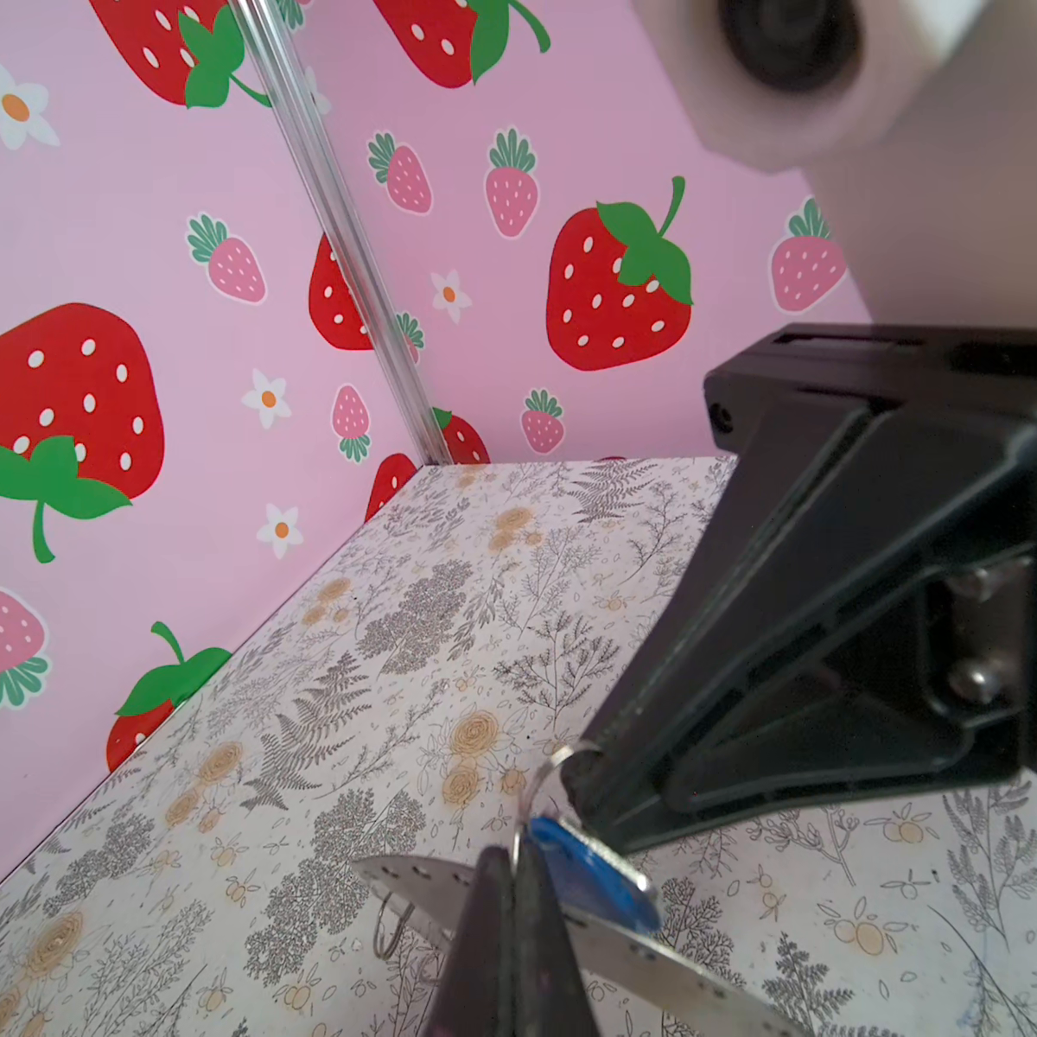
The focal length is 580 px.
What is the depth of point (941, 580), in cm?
9.1
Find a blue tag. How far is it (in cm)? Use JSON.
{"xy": [599, 883], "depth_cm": 9.6}
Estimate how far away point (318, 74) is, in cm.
66.7
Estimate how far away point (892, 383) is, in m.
0.097
